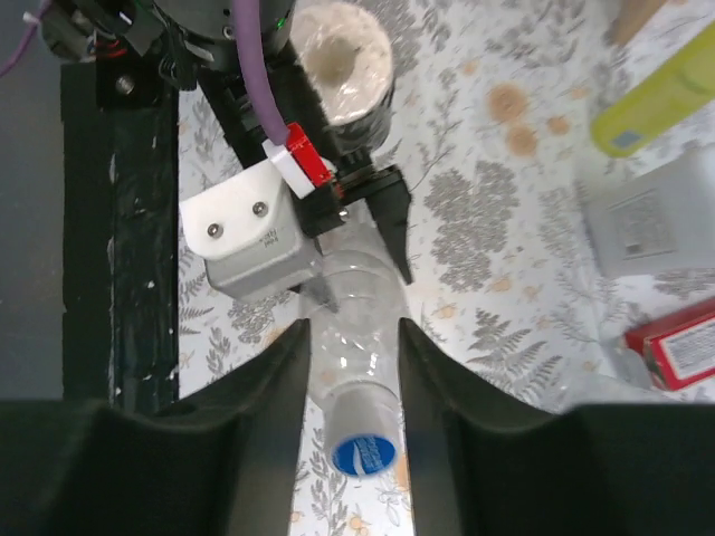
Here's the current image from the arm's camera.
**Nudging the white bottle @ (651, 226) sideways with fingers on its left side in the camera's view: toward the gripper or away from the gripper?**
away from the gripper

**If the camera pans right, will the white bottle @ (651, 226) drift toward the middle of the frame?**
yes

